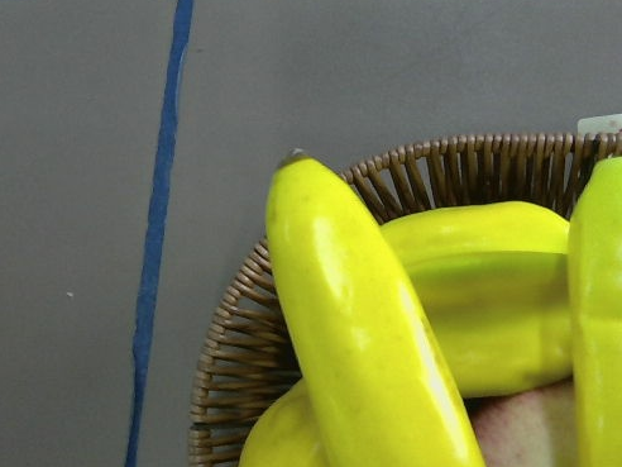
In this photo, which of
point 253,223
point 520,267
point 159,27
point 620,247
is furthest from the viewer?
point 159,27

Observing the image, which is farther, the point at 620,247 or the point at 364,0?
the point at 364,0

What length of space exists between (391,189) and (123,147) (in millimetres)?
147

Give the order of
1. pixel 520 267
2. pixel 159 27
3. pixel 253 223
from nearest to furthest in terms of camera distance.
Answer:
pixel 520 267 → pixel 253 223 → pixel 159 27

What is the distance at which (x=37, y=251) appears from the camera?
305 mm

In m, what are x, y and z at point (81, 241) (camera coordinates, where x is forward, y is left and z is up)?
(0.301, 0.119, -0.004)

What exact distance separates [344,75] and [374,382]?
0.177 meters

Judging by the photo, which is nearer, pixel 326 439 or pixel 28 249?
pixel 326 439

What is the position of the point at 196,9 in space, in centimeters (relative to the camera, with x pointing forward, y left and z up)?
(30.7, 6.1, 11.9)

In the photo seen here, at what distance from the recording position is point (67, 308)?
0.298 meters

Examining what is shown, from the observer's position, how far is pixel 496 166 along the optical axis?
231mm

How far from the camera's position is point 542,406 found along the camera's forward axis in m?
0.185

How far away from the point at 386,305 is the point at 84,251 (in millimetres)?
195

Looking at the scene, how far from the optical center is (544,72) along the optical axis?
272mm

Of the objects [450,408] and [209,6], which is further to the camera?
[209,6]

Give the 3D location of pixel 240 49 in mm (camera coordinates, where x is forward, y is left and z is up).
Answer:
(299, 36, 95)

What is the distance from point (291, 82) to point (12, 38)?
0.165 meters

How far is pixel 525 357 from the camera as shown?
187 millimetres

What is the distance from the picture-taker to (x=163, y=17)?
0.309 m

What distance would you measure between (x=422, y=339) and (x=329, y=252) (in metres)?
0.035

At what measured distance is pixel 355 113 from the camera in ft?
0.934

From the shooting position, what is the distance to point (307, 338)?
0.166m

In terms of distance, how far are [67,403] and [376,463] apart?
19.7 centimetres
